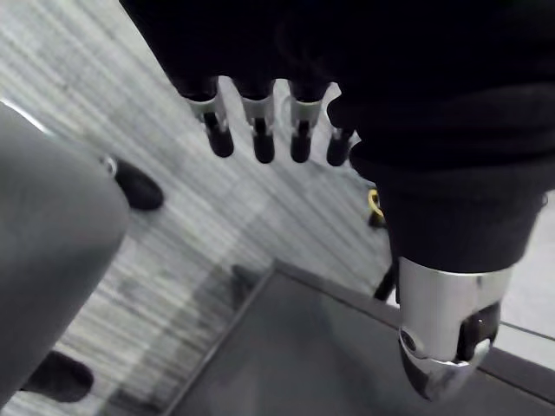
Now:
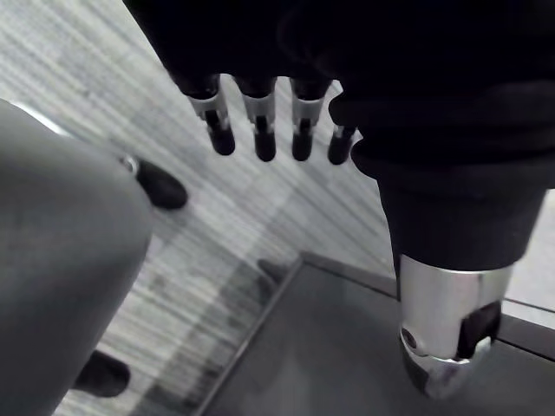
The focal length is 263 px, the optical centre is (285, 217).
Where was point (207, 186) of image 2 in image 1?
[185, 189]
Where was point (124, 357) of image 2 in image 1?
[87, 360]
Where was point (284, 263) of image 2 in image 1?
[258, 270]
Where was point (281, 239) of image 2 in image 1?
[257, 245]
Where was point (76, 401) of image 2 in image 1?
[35, 405]
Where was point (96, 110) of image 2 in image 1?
[74, 105]
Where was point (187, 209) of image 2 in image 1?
[163, 211]
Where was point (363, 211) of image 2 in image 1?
[338, 221]
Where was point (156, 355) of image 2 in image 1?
[122, 359]
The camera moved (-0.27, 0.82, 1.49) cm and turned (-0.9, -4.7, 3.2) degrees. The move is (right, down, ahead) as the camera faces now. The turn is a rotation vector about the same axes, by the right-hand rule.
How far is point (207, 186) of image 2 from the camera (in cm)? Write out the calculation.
Same point in image 1: (185, 189)
Lens distortion: small
Without the rotation = (185, 189) rotated by (0.9, 4.7, -3.2) degrees = (207, 191)
Parallax in y = 191 - 186 = 5 px, too small to triangulate
Depth ≈ 58.8 cm
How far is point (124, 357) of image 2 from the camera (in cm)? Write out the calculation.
Same point in image 1: (87, 360)
Lens distortion: small
Without the rotation = (87, 360) rotated by (0.9, 4.7, -3.2) degrees = (128, 357)
Parallax in x = 128 - 124 = 4 px, too small to triangulate
Depth ≈ 53.1 cm
